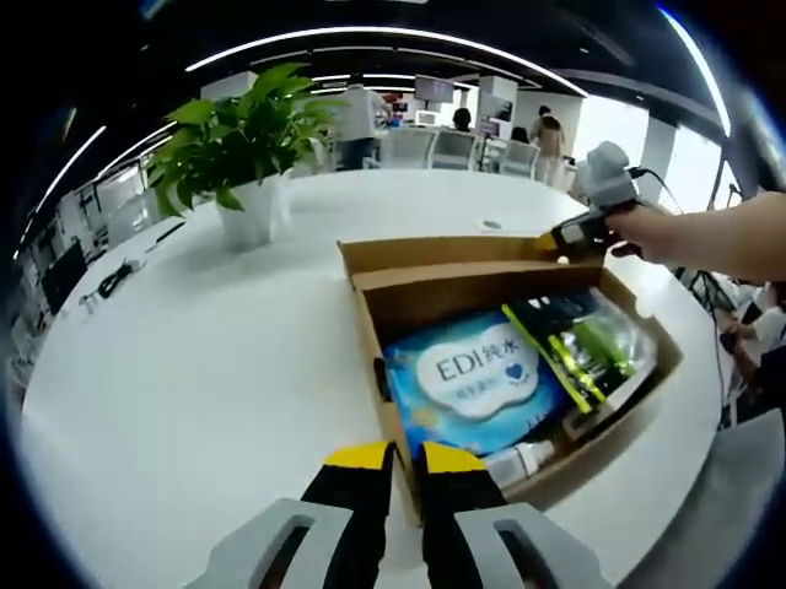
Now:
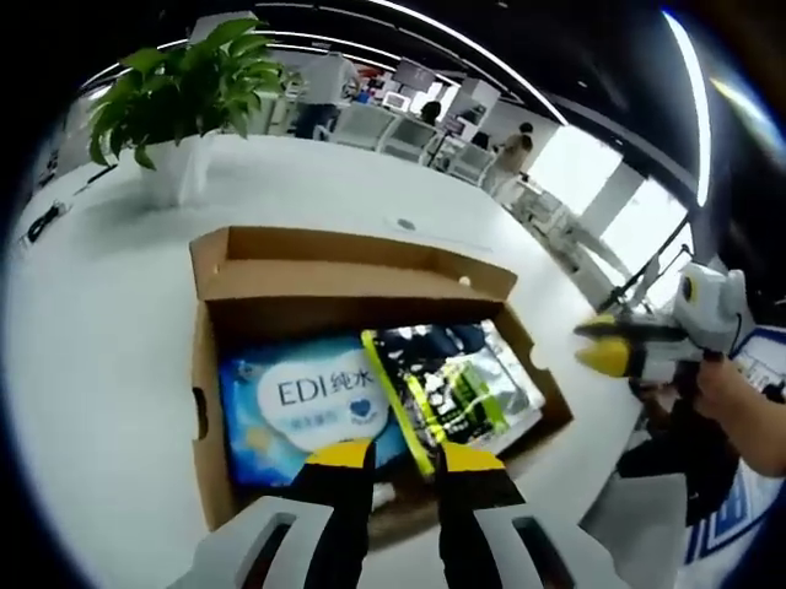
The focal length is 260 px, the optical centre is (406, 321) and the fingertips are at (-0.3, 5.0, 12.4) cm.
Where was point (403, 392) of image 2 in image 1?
[549, 350]
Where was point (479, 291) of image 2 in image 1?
[579, 263]
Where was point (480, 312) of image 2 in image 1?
[586, 281]
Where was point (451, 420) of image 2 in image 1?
[592, 368]
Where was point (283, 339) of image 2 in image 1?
[428, 326]
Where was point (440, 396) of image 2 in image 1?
[578, 350]
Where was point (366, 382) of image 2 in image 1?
[513, 349]
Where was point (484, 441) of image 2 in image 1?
[617, 384]
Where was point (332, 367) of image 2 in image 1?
[481, 341]
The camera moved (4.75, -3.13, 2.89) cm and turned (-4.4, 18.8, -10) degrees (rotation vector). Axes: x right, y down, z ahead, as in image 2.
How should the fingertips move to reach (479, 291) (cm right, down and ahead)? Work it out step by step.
Match in image 1: (579, 263)
Lens distortion: too large to triangulate
Depth by eye ≈ 32.0 cm
Right of the camera ≈ 9.3 cm
Down from the camera ≈ -3.8 cm
From the fingertips = (right, down, depth) - fingertips = (9.3, -3.8, 32.0) - (-0.3, 5.0, 12.4) = (9.6, -8.8, 19.6) cm
Is that point where the fingertips would close? no
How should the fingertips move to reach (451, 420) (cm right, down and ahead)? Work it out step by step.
Match in image 1: (592, 368)
Lens distortion: too large to triangulate
Depth by eye ≈ 18.6 cm
Right of the camera ≈ 3.4 cm
Down from the camera ≈ 7.5 cm
From the fingertips = (right, down, depth) - fingertips = (3.4, 7.5, 18.6) - (-0.3, 5.0, 12.4) = (3.7, 2.5, 6.2) cm
Is that point where the fingertips would close? no
